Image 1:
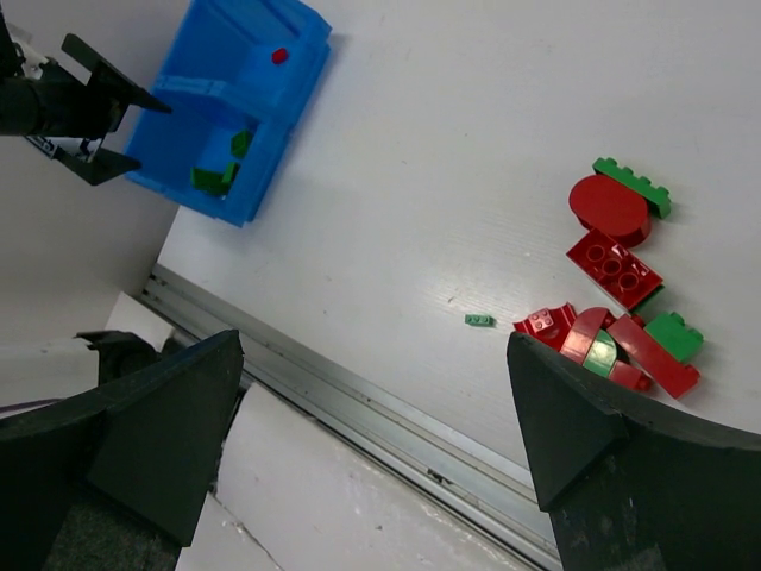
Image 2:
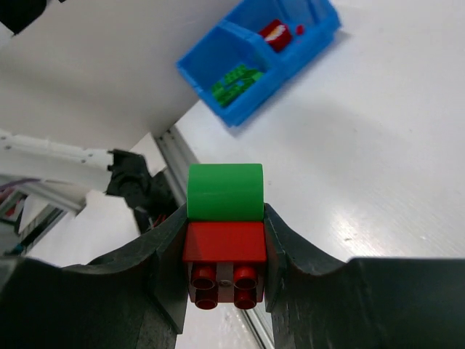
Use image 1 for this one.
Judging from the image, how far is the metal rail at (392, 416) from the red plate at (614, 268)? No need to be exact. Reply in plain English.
Roughly 0.25 meters in a straight line.
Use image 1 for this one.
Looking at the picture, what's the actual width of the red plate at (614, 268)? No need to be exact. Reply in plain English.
Looks like 0.03 meters.
